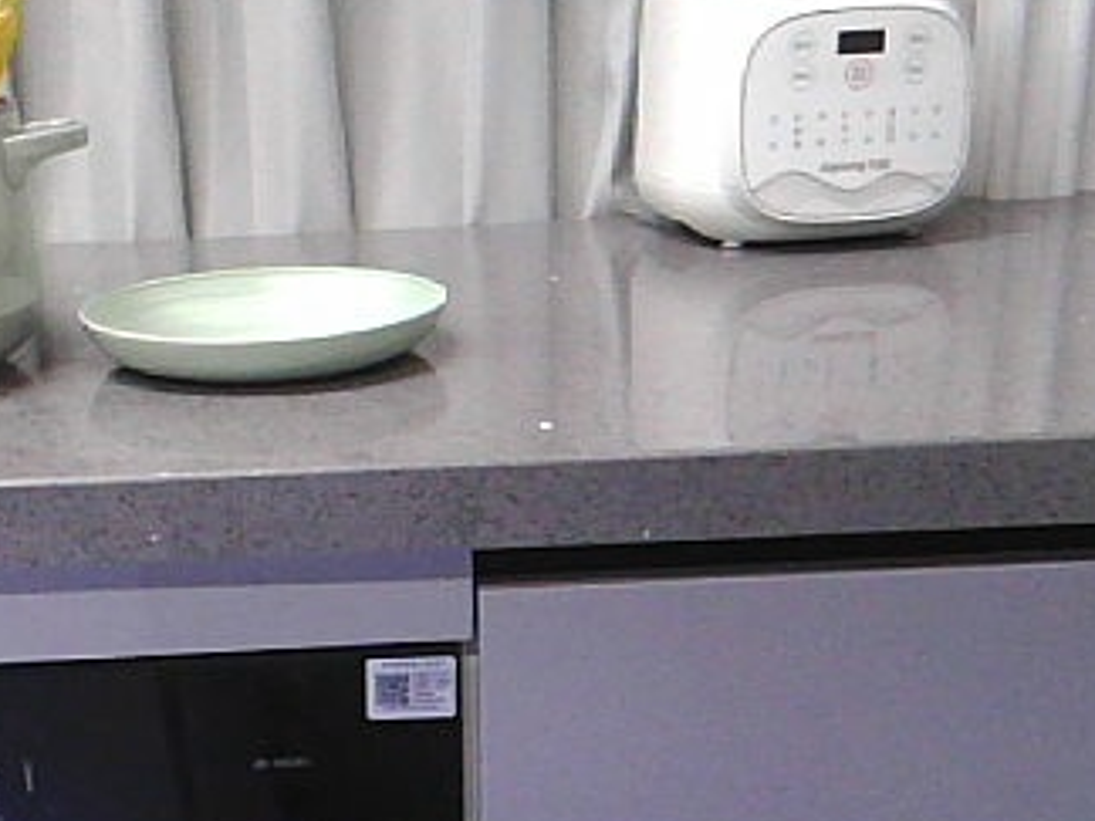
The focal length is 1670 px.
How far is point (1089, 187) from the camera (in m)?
1.331
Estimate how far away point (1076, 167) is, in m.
1.321
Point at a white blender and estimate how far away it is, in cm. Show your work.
Pixel: (809, 11)
Opposite edges: (643, 16), (971, 16)
Apparent size = 971 - 643 = 328 px
True size ≈ 21.2 cm
Depth = focal length · true size / apparent size = 1670 · 21.2 / 328 = 107.9 cm
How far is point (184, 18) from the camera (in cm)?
130.1
